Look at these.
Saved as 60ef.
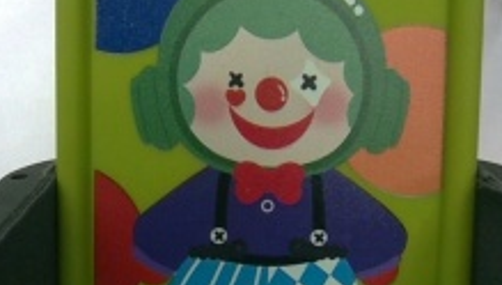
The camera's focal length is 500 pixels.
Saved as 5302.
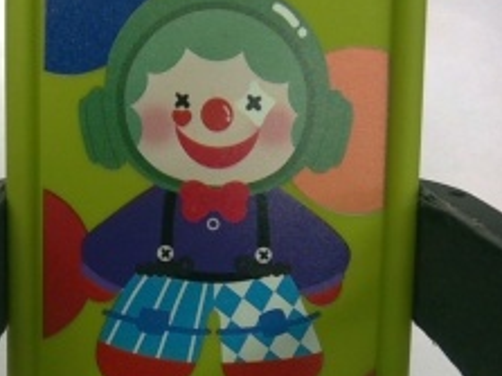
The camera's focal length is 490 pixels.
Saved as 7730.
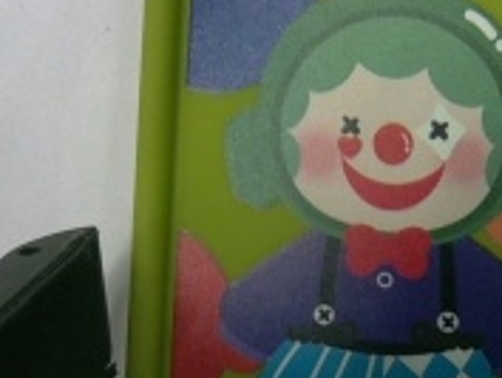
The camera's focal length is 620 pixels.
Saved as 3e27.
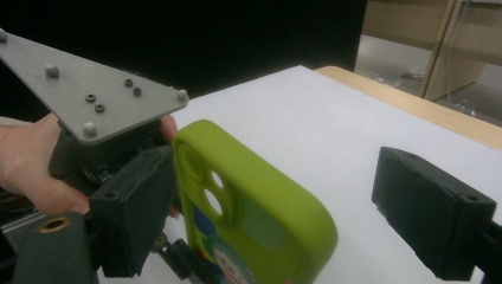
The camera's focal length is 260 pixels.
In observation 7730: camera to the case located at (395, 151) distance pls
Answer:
Approx. 8.4 cm
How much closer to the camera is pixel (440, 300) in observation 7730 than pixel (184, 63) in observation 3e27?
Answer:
89.0 cm
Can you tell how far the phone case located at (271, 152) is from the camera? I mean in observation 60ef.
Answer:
Approx. 8.3 cm
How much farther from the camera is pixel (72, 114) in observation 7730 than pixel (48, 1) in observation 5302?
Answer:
4.2 cm
